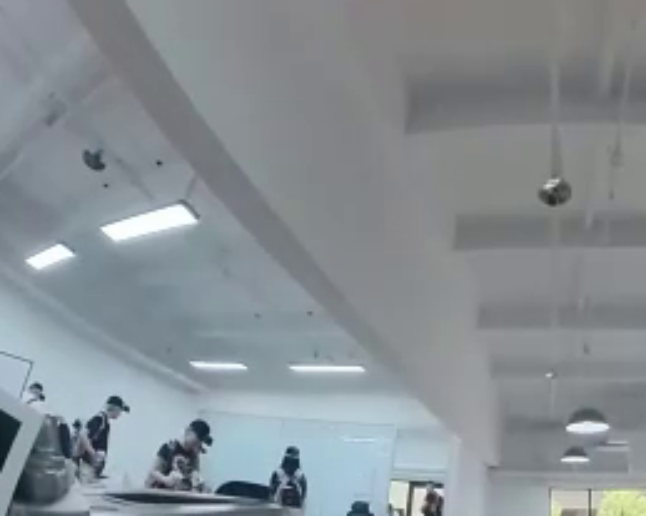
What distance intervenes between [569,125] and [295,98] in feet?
5.605

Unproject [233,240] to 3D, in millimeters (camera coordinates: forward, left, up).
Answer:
(4572, 985, 199)

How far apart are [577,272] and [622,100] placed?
85.92 inches

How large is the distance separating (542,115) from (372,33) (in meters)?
1.181

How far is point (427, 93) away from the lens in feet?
8.554

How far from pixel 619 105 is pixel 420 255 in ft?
6.174

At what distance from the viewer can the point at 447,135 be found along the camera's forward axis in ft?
9.251

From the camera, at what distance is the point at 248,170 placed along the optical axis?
62.18 inches

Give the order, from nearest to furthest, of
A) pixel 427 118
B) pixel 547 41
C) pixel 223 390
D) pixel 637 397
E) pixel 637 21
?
pixel 637 21 < pixel 547 41 < pixel 427 118 < pixel 637 397 < pixel 223 390

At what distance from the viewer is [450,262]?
3.774 m

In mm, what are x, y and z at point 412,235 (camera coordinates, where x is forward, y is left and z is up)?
(2976, -676, 188)

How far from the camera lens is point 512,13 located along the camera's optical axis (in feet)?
6.277

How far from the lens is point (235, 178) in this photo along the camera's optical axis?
5.259ft

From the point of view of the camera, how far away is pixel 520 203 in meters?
3.146

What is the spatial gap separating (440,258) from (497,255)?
71.9cm

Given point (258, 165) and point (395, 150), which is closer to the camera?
point (258, 165)

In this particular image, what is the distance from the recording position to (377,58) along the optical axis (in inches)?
95.16

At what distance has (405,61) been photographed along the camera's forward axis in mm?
2482

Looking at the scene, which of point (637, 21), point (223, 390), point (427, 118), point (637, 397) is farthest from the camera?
point (223, 390)

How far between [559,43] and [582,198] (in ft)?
4.790

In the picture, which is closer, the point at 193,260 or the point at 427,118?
the point at 427,118

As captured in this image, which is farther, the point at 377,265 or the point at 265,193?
the point at 377,265

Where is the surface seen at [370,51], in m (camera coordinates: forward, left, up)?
(2.357, -0.200, 1.278)
